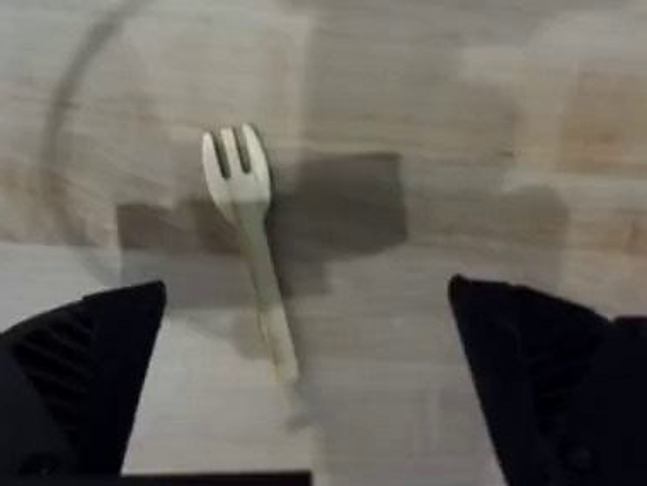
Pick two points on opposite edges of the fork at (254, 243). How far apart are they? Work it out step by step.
Real span ≈ 11.4 cm
Opposite edges: (226, 129), (289, 382)
Span in pixels = √((289 - 226)² + (382 - 129)²) = 261 px
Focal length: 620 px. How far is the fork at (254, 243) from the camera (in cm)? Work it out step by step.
Distance = focal length · real span / span in pixels = 620 · 11.4 / 261 = 27.1 cm
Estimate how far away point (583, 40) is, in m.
0.253
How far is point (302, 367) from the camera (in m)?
0.281
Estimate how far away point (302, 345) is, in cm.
27.8
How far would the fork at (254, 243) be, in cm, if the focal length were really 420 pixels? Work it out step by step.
Distance = focal length · real span / span in pixels = 420 · 11.4 / 261 = 18.3 cm
